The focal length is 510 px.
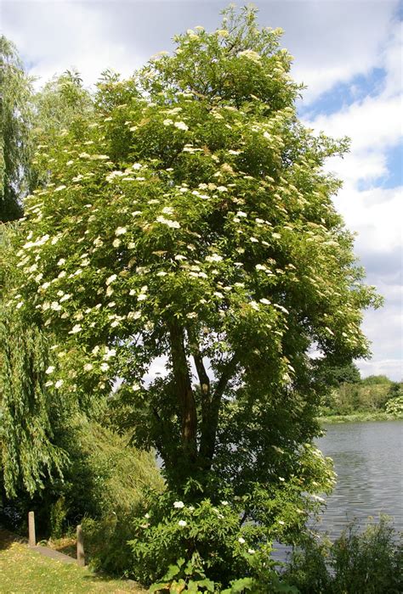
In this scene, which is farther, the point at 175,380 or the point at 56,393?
the point at 56,393

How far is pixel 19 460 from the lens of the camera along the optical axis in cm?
1077

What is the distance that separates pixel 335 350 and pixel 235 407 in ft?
7.38

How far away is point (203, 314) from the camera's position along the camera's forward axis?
5902 millimetres

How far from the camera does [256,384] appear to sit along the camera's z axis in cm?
744

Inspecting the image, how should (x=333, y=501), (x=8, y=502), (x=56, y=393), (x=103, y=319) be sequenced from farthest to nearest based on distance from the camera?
(x=333, y=501), (x=8, y=502), (x=56, y=393), (x=103, y=319)

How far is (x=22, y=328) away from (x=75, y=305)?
16.1 ft

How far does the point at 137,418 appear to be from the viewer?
8930 mm

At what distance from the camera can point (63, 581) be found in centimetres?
938

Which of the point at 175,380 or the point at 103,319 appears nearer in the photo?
the point at 103,319

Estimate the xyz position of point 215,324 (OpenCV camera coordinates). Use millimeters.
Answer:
(172, 339, 6250)

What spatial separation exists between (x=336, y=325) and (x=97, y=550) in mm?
7217

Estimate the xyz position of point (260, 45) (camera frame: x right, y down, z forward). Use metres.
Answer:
(0.97, -4.15, 8.38)

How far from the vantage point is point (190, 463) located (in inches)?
313

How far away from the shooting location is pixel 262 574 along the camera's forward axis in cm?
699

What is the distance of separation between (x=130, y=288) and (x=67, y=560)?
24.8 feet

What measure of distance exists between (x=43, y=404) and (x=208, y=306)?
661cm

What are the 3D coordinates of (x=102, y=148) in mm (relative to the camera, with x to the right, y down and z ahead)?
(-1456, -2180, 7480)

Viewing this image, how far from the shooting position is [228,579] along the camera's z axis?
26.1ft

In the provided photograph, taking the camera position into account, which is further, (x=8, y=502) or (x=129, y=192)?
(x=8, y=502)

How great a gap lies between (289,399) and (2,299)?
6.35 metres

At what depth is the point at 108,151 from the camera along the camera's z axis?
7.46 meters

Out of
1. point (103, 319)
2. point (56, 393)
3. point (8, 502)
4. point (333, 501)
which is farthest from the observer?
point (333, 501)
